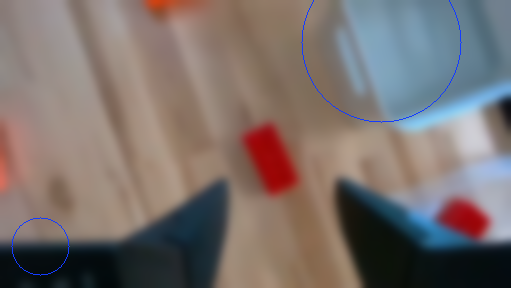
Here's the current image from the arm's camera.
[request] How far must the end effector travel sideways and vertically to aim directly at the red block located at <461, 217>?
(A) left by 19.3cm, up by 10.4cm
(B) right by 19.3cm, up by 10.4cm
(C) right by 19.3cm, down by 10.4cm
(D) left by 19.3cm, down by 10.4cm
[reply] (C)
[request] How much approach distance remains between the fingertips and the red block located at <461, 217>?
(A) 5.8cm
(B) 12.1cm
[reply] (B)
